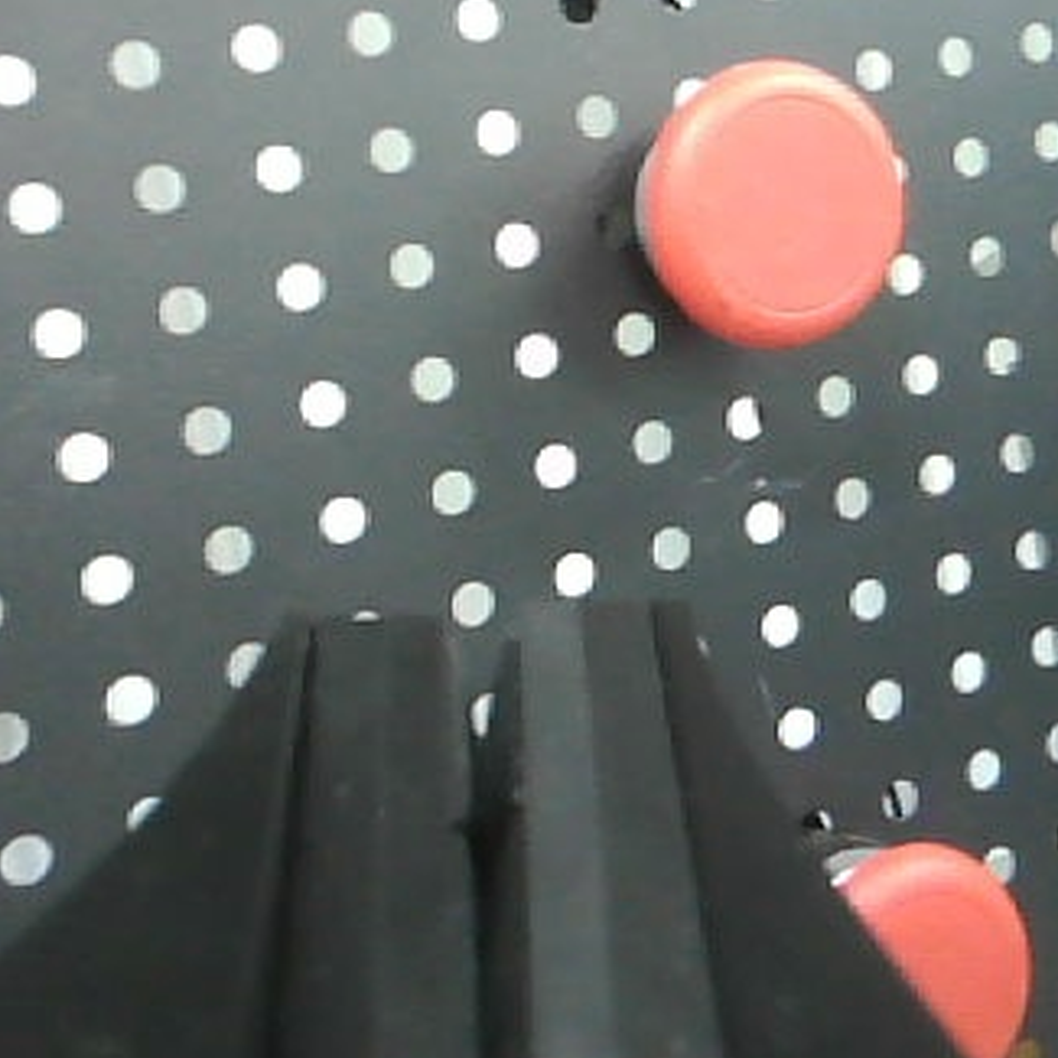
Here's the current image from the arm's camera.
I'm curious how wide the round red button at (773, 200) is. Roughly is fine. 4 centimetres
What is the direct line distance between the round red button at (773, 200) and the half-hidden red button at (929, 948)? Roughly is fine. 11 centimetres
